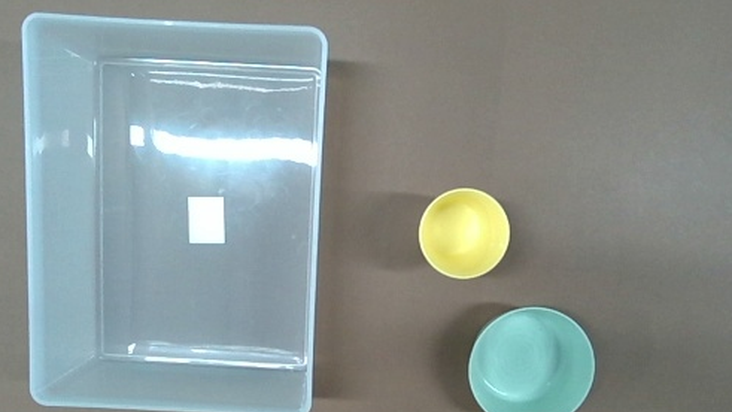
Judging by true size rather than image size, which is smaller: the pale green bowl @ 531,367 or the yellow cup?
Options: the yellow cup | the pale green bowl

the yellow cup

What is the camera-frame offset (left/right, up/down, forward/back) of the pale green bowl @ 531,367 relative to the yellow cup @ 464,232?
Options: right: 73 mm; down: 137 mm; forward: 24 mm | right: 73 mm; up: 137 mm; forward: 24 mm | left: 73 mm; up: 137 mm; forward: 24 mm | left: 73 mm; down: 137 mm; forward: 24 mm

right: 73 mm; down: 137 mm; forward: 24 mm

